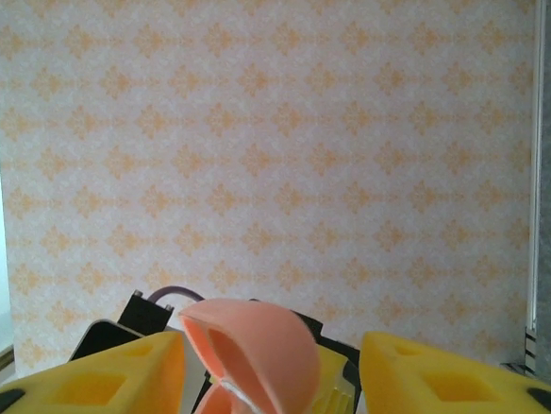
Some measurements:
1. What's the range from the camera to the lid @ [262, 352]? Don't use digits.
eight centimetres
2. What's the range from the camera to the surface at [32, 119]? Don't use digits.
sixty-six centimetres
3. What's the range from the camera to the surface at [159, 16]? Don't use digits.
sixty-five centimetres
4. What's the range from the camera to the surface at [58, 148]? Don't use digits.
sixty-six centimetres
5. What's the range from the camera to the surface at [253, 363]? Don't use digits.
eight centimetres
